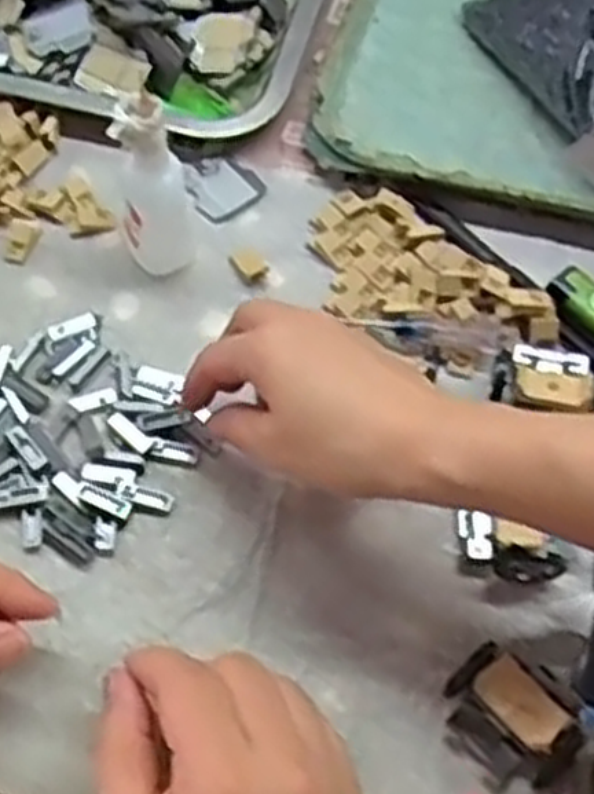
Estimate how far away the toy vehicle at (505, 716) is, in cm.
39.1
